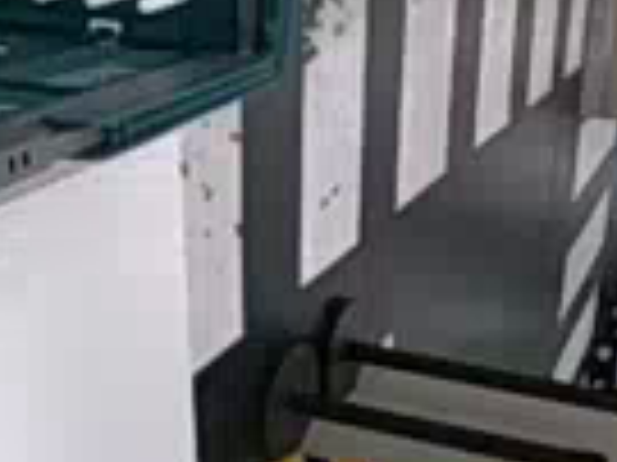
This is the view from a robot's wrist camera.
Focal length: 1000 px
From the viewpoint of this photo, the point at (x=271, y=281) is 8.4 ft away.
The image puts the point at (x=409, y=61) at a depth of 10.7 ft.
Looking through the camera, the point at (x=367, y=75) is about 9.7 ft away.
The point at (x=413, y=66) is more remote from the camera than the point at (x=66, y=84) by 9.7 ft.
The point at (x=614, y=345) lies at roughly 30.7 ft from the camera.
The estimated distance from the point at (x=271, y=281) to the point at (x=409, y=61) is 3.5 ft.
The depth at the point at (x=171, y=409) is 2.2 ft.
